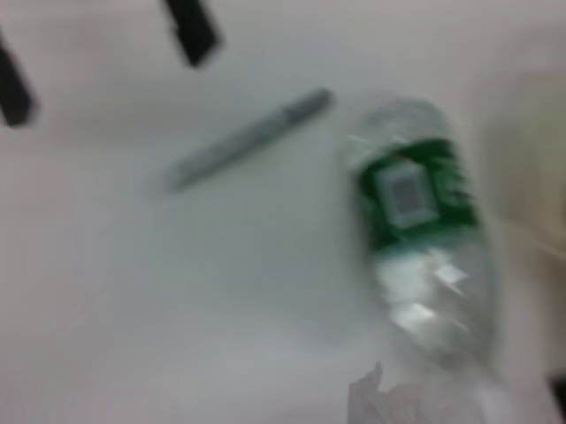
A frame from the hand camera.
From one end to the other, the slim grey stick is roughly 0.120 meters.
The physical width of the slim grey stick comes out to 0.015 meters.
distance from the slim grey stick at 225,152 to the bottle at 395,199 is roughly 0.108 meters
